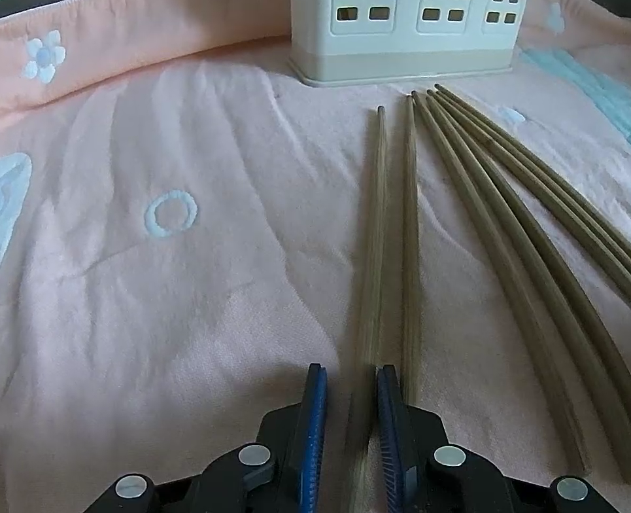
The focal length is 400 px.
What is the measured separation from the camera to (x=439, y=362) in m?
0.128

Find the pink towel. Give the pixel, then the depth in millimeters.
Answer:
(86, 246), 167 millimeters

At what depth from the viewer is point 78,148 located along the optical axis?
0.224 m

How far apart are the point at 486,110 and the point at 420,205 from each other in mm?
122

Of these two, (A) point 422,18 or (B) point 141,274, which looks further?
(A) point 422,18

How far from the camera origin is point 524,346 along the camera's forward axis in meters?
0.130

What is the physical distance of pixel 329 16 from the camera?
0.227 meters

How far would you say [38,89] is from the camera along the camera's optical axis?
0.887 feet

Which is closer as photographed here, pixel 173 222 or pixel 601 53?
pixel 173 222

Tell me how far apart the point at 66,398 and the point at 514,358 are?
162 mm

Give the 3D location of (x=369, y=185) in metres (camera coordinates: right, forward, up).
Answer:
(0.025, 0.188, 0.034)

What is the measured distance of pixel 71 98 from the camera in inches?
10.89

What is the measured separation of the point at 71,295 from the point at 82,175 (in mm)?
91

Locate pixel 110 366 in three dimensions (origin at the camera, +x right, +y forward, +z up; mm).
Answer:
(-74, 128, -38)

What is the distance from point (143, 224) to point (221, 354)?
3.17 inches

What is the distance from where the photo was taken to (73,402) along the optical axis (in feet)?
0.387

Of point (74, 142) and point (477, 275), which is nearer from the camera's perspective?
point (477, 275)

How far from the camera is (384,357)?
0.130 m

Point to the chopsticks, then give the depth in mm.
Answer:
(412, 222), 170 mm
